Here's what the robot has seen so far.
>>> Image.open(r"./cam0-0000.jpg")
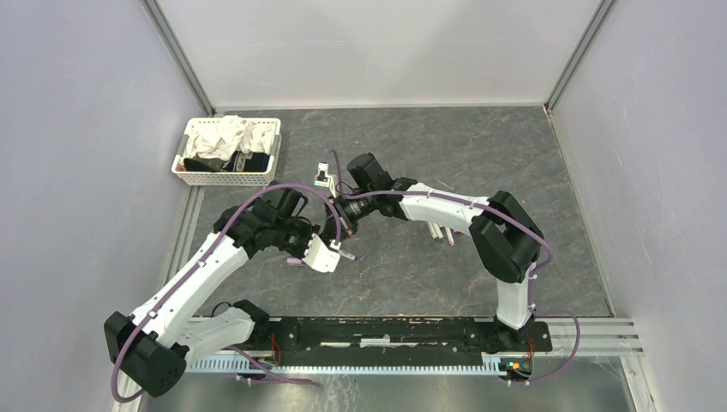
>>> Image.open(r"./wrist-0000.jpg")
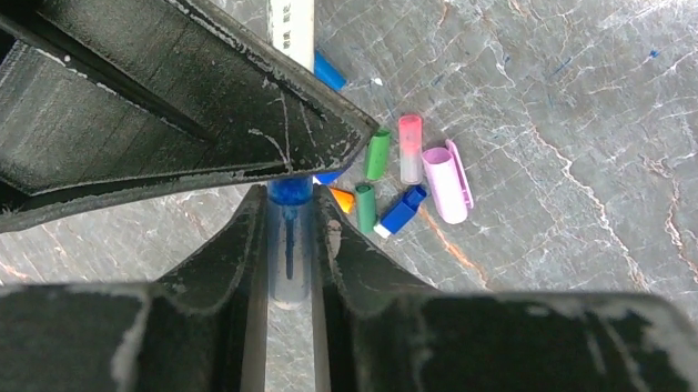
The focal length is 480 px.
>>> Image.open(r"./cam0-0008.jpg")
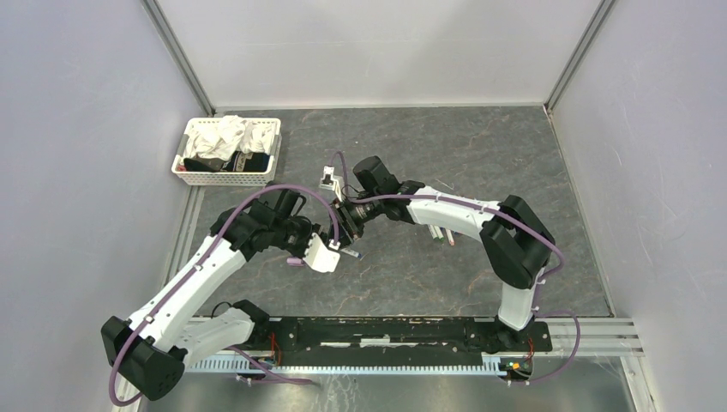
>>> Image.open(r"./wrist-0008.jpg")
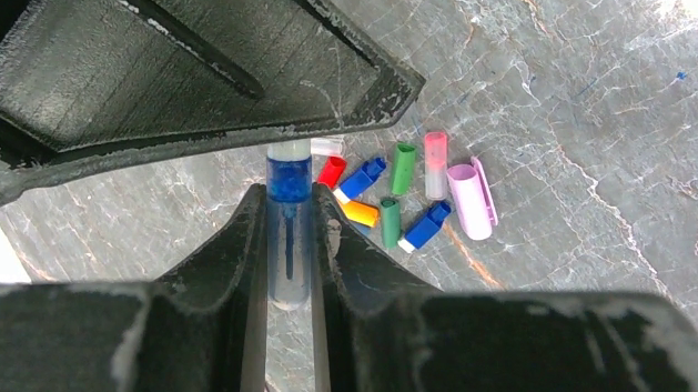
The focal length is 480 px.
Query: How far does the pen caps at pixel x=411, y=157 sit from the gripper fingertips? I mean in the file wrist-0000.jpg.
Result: 0.141 m
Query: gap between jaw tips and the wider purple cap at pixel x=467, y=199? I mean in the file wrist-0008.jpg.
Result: 0.149 m
